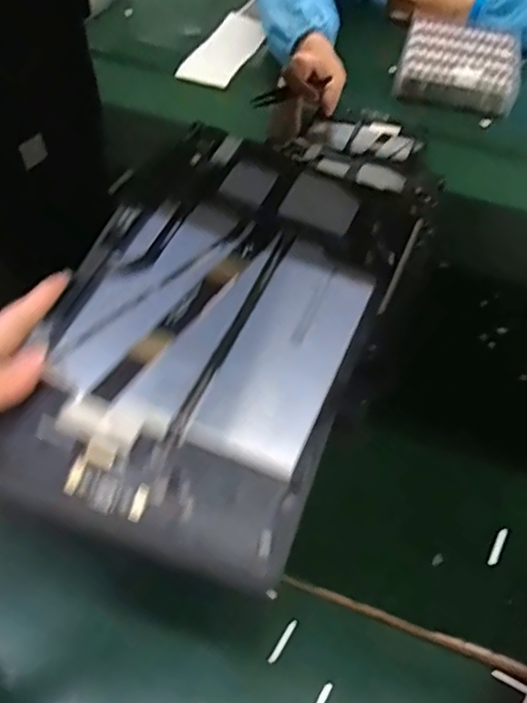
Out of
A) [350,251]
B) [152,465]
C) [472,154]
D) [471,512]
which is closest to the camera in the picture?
[152,465]

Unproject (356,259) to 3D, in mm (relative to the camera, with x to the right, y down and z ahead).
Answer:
(52, -48, 339)

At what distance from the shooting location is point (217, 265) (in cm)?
33.2

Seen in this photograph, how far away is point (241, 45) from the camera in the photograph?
39.95 inches

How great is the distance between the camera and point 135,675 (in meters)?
0.370

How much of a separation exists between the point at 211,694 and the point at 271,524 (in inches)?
7.73

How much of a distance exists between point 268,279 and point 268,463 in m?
0.111

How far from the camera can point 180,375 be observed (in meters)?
0.287

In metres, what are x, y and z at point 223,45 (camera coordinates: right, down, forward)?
(-0.060, -0.460, 1.009)

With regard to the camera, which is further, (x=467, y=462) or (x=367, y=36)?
(x=367, y=36)

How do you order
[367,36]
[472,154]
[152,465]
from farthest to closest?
[367,36] → [472,154] → [152,465]

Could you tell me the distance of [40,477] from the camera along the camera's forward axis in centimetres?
25.4

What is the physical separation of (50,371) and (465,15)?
1075mm

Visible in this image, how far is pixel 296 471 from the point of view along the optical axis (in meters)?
0.259

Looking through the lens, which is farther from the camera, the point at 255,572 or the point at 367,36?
the point at 367,36

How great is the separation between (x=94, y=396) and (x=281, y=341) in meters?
0.096

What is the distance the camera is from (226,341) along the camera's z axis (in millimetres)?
304

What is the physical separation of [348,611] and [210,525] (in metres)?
0.192

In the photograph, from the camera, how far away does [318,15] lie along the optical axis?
87.2cm

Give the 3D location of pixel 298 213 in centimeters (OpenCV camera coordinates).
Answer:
(2.1, -7.6, 35.9)

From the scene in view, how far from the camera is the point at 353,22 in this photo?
1230 mm

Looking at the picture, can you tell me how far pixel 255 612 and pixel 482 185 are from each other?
74.8 cm

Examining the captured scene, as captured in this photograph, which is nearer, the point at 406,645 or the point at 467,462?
the point at 406,645
